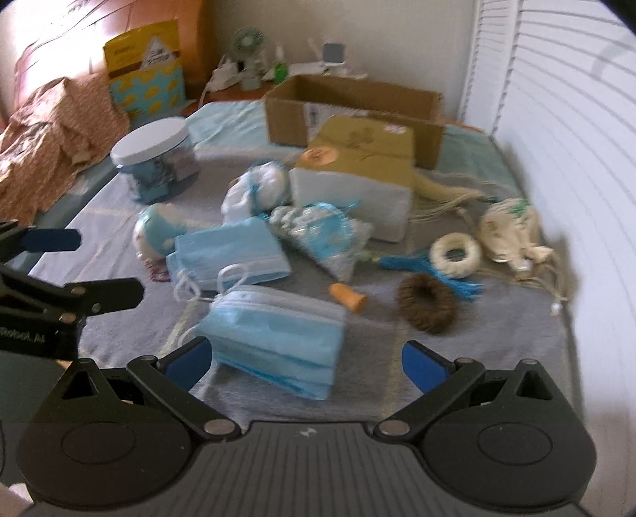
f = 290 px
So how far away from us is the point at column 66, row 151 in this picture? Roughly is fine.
The point at column 66, row 151 sits about 55 centimetres away.
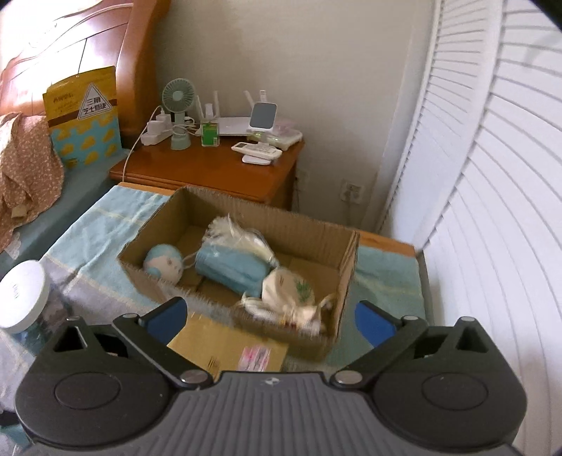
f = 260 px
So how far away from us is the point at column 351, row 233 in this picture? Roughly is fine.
The point at column 351, row 233 sits about 28 centimetres away.
